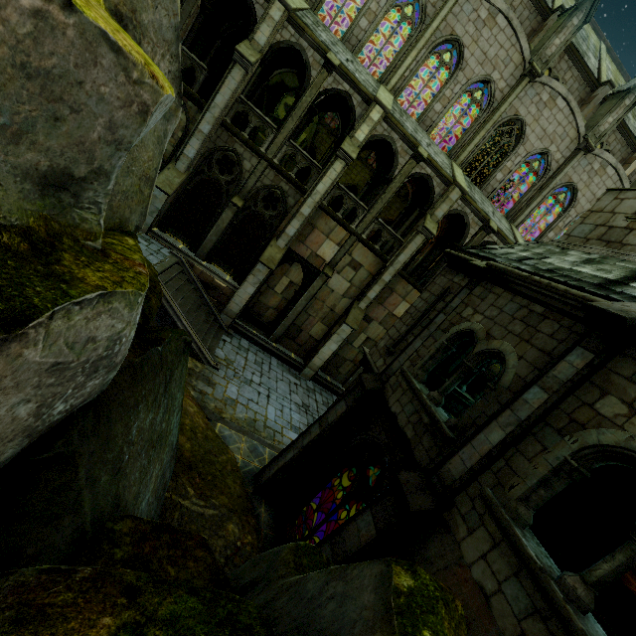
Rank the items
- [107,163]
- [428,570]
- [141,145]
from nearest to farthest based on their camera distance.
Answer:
[107,163], [141,145], [428,570]

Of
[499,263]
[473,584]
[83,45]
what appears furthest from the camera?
[499,263]

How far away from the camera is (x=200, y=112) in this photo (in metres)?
15.2

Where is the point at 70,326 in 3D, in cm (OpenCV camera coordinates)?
(-150, 5, 192)

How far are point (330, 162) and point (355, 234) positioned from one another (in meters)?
3.89

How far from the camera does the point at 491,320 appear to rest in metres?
7.15

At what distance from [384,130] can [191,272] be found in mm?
12478

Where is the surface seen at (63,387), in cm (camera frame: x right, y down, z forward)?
(-178, 48, 222)

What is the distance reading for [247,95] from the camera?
57.0ft

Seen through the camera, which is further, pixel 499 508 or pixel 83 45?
pixel 499 508

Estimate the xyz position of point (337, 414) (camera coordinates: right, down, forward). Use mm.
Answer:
(570, 2852, 9359)

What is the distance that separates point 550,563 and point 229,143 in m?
18.2

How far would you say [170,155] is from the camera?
15727 millimetres

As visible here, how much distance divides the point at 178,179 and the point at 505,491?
17.1m

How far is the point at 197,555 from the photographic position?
368cm

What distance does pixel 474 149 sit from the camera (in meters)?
19.9

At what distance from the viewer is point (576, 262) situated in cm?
722

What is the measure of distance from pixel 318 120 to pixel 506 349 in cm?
3352

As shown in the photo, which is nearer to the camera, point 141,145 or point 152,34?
point 152,34

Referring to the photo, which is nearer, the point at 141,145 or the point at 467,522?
the point at 141,145

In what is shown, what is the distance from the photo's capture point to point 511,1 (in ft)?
65.8

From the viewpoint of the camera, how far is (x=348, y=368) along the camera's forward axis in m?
21.2

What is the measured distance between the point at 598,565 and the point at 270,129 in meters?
18.0
